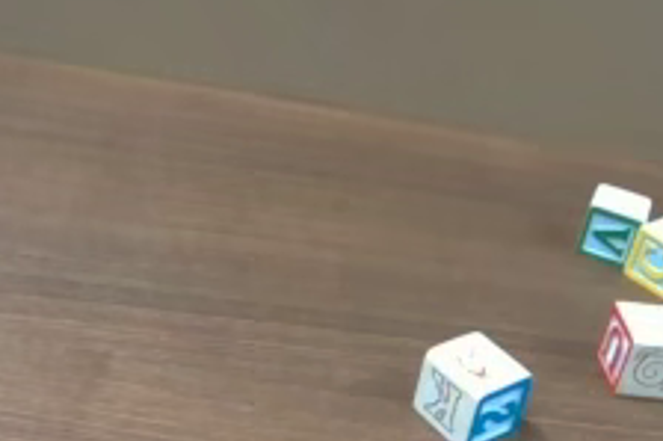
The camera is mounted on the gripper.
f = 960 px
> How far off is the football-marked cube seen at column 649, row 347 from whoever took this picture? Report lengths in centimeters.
It's roughly 40.0 centimeters from the lens.
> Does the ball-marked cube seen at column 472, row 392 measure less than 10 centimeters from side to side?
Yes
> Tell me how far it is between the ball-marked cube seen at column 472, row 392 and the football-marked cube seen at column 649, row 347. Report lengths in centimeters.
Roughly 9.2 centimeters in a straight line.
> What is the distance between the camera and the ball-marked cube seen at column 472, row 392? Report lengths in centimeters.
Estimated at 35.6 centimeters.
